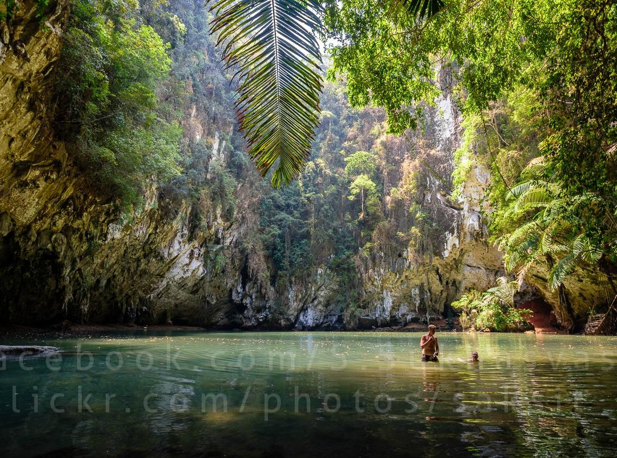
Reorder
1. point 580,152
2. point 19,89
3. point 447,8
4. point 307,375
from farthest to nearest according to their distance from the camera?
point 19,89
point 307,375
point 447,8
point 580,152

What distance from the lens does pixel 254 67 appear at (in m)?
2.57

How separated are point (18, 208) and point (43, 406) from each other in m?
9.66

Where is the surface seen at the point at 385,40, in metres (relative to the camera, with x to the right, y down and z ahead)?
(1.06, -2.61, 5.24)

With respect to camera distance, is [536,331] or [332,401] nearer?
[332,401]

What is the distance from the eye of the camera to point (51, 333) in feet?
49.7

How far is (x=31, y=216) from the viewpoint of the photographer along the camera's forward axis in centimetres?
1179

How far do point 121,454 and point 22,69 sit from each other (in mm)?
7770

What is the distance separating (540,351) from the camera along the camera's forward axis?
977 cm

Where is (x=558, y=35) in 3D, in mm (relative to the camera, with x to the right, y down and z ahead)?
(3328, -2571, 5035)

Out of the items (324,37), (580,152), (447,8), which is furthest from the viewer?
(447,8)

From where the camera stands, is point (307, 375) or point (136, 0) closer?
point (307, 375)

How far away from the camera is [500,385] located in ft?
16.9

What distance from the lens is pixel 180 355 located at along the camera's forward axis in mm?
8781

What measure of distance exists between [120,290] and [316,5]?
20.9 meters

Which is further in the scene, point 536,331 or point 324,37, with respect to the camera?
point 536,331

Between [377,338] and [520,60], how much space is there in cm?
1327

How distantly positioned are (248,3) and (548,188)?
39.6 feet

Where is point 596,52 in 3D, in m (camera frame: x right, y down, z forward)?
(2.83, -1.73, 3.71)

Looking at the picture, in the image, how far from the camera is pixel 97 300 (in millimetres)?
19500

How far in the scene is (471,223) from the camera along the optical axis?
22594mm

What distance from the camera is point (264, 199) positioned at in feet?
94.5

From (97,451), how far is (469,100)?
244 inches
